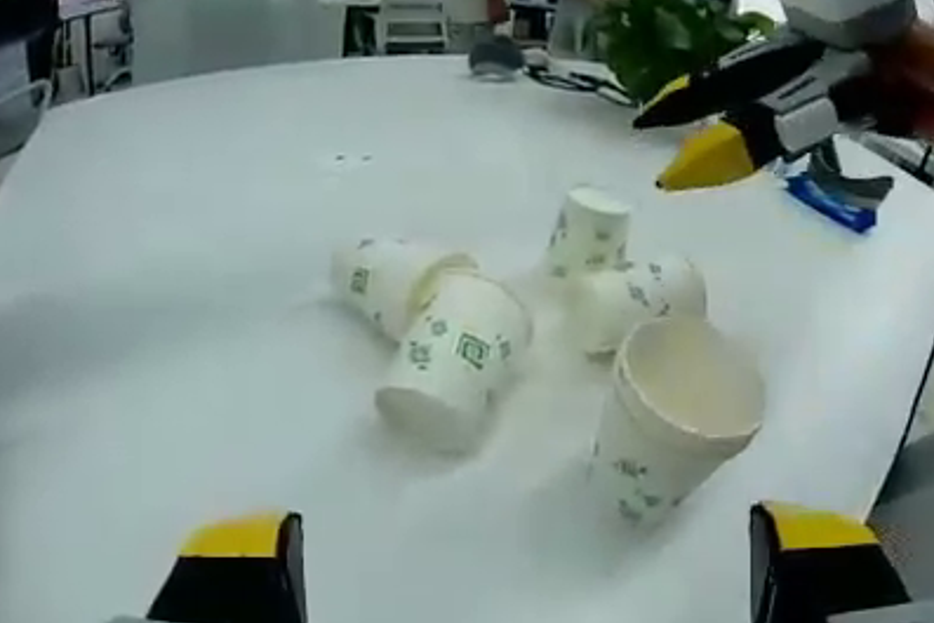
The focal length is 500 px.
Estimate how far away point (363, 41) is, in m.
2.683
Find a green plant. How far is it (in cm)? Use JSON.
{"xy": [659, 36], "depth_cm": 72.2}
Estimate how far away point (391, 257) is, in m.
0.308
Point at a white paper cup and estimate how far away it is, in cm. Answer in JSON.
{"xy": [459, 353], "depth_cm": 25.5}
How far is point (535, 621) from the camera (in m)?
0.197
